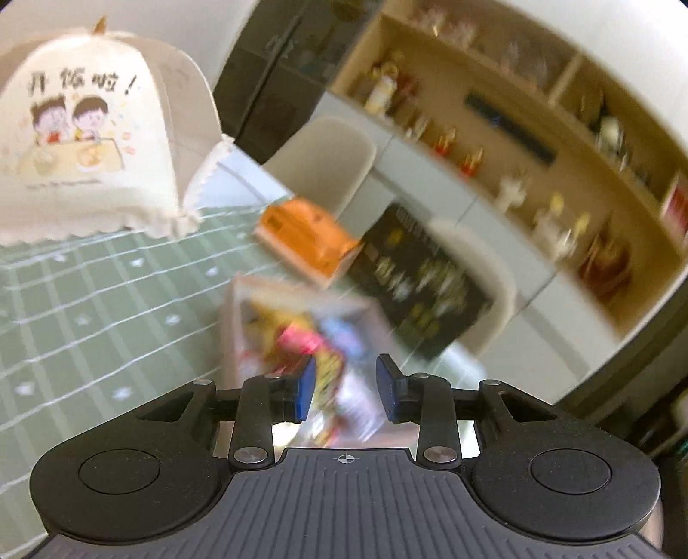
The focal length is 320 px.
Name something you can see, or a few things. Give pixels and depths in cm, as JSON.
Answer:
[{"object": "box", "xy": [232, 326], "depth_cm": 28.7}]

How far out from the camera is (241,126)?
1.615 m

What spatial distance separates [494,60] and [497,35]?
145 mm

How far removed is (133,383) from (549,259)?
1246 mm

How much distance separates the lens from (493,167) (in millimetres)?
1242

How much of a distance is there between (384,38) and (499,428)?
5.461 ft

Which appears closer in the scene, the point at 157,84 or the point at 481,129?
the point at 157,84

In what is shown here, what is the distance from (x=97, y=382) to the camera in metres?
0.227

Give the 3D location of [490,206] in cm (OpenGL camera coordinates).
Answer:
(54.1, 28.6, -109.0)

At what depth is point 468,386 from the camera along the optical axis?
1.679 feet

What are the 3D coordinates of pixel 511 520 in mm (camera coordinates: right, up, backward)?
(29, -41, -39)

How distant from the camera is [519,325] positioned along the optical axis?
3.646ft

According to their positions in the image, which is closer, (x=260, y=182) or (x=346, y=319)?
(x=346, y=319)

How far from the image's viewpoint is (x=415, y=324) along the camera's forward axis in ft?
1.651

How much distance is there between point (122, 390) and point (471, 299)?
465 mm

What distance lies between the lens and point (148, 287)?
33.7 centimetres

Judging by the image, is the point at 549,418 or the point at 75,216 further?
the point at 75,216

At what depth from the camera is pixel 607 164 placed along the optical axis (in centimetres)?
86.0
